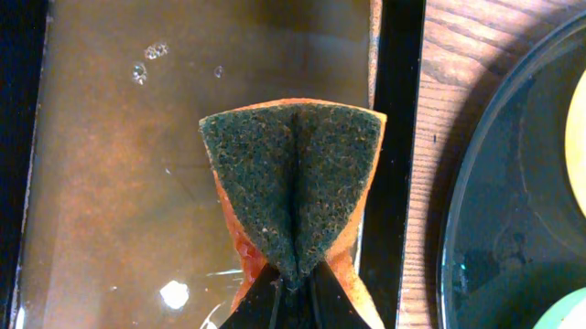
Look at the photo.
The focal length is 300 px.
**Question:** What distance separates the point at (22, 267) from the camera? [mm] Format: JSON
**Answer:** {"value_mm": 141}

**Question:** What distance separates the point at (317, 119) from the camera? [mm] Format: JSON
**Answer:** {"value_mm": 91}

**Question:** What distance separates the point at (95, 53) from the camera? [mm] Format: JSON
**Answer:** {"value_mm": 148}

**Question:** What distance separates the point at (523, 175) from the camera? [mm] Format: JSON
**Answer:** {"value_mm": 192}

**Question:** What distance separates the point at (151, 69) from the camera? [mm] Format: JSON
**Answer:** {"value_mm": 153}

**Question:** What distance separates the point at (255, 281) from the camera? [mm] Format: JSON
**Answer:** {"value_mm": 73}

